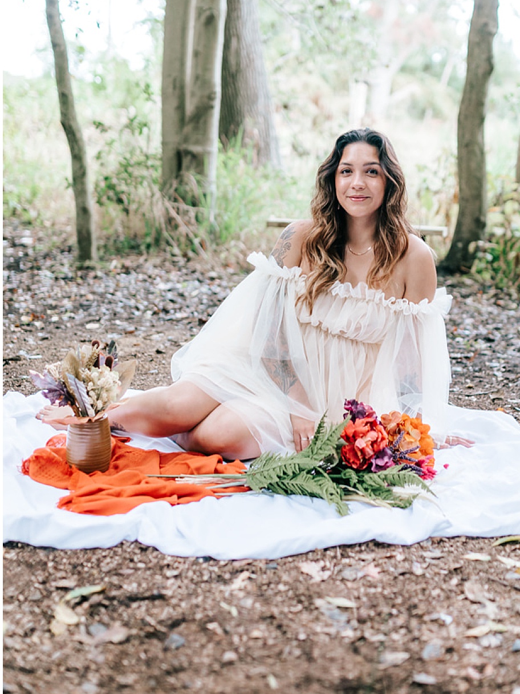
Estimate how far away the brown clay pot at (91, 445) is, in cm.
297.5
